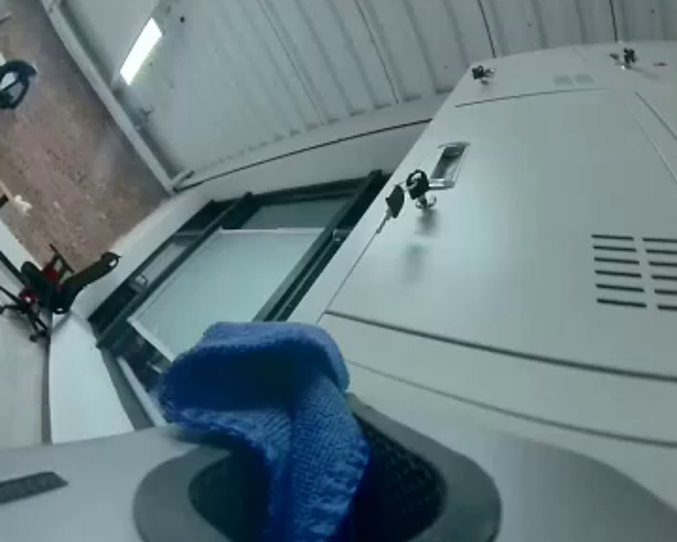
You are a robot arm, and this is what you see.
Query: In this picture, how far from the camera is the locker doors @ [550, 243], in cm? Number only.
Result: 17.0
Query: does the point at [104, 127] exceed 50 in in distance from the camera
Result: yes
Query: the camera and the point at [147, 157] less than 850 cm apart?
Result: yes
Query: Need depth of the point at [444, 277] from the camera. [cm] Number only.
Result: 19.2
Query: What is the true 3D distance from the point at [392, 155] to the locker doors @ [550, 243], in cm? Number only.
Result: 192.2
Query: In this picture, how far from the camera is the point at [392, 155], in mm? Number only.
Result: 1902
